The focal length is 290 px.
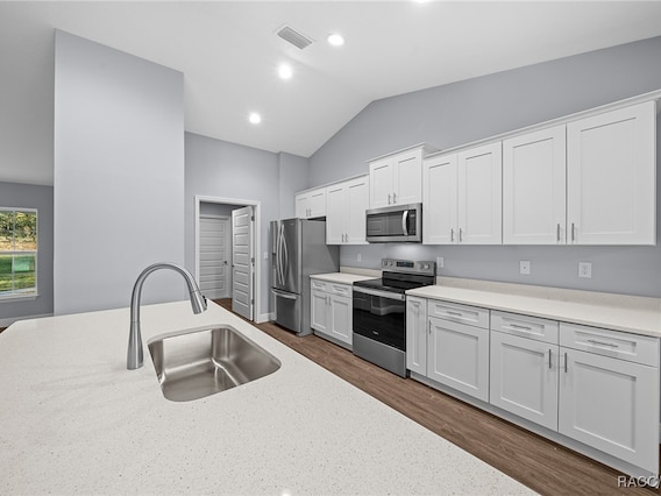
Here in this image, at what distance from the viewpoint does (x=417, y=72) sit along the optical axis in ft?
9.75

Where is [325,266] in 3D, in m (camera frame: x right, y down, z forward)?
(-0.08, 0.28, 4.40)

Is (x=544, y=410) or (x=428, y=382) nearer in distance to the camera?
(x=544, y=410)

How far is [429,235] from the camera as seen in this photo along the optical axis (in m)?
2.94

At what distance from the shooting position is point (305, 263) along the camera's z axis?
4.17 m

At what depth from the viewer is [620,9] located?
1834 mm

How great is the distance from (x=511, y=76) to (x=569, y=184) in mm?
1295

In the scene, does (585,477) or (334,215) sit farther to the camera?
(334,215)

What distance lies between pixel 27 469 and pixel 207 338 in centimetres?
95

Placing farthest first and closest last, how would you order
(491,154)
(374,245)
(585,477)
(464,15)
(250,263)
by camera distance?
(250,263) > (374,245) > (491,154) > (464,15) > (585,477)

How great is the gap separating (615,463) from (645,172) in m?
1.79

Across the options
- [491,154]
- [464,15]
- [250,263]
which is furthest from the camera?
[250,263]

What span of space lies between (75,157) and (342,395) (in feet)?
8.92

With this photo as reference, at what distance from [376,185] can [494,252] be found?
4.84ft

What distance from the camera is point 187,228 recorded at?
13.2 ft

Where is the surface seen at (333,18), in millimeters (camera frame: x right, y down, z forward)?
(25, -1852, 2312)

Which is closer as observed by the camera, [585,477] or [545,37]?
[585,477]

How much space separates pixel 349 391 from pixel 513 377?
1.82 m

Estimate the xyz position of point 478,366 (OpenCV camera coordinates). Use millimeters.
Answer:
(1173, 932, 2260)

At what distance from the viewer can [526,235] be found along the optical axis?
2.29 m

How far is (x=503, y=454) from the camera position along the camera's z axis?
6.15ft

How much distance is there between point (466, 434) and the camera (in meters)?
2.07

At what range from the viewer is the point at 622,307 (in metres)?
2.04
